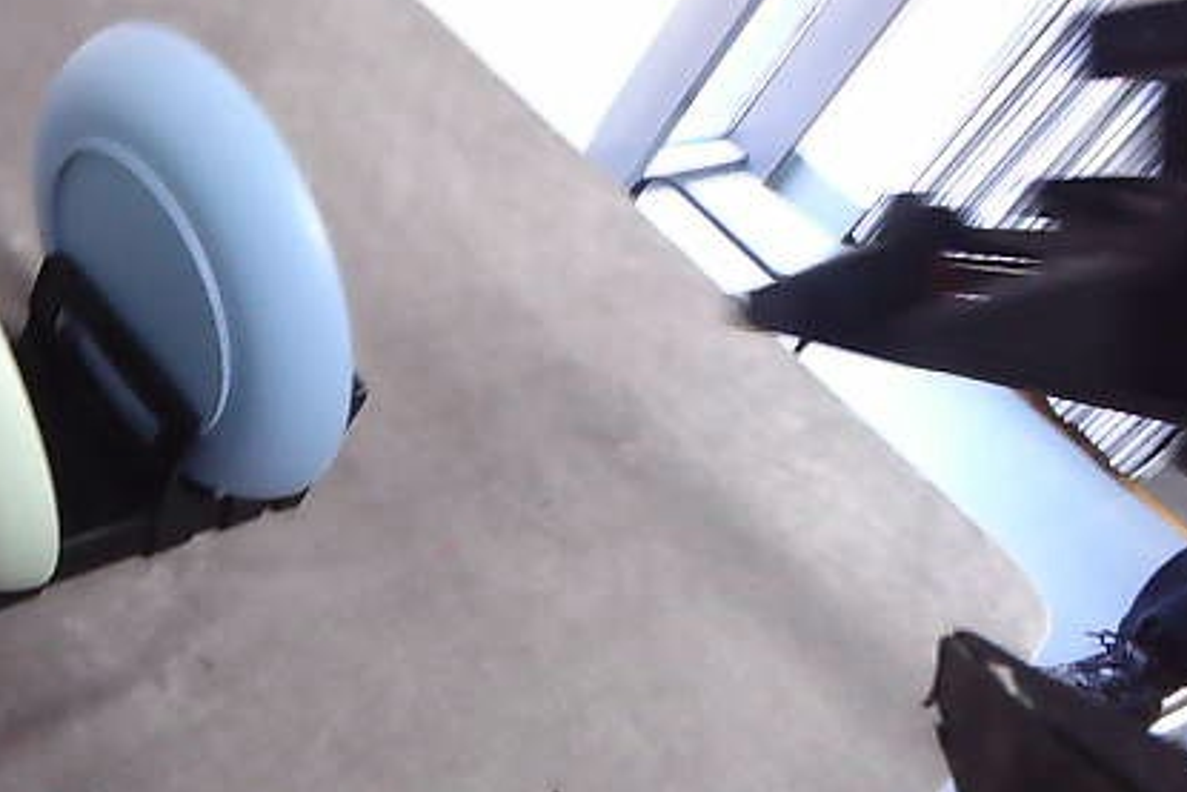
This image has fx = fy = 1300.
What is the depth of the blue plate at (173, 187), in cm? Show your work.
Physical span ≈ 18.4 cm
Edge pixels: (78, 49), (329, 462)
Span in pixels = √((329 − 78)² + (462 − 49)²) = 483 px
Distance from the camera = focal length × physical span ÷ span in pixels = 1300 × 18.4 ÷ 483 = 49.5 cm
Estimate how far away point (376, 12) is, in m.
1.105
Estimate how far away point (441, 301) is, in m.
0.824
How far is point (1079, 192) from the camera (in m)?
0.339
